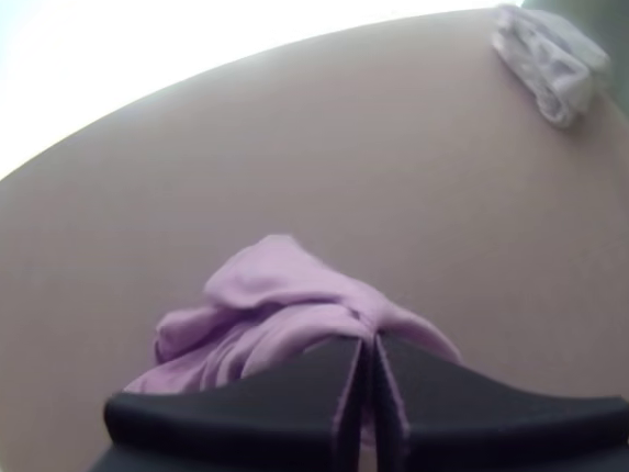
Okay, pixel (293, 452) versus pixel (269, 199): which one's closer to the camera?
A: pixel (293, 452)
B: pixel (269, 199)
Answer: A
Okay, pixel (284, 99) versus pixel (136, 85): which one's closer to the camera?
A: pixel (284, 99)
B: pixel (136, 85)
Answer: A
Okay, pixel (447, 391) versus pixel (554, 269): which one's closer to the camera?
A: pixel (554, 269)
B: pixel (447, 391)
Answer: B
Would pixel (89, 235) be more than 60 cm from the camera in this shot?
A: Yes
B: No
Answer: B
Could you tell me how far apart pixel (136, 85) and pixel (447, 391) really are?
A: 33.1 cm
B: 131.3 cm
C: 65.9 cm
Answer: C
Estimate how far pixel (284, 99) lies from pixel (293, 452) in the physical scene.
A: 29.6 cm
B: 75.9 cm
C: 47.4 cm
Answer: C
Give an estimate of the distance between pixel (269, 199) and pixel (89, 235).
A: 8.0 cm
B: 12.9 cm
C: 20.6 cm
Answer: C
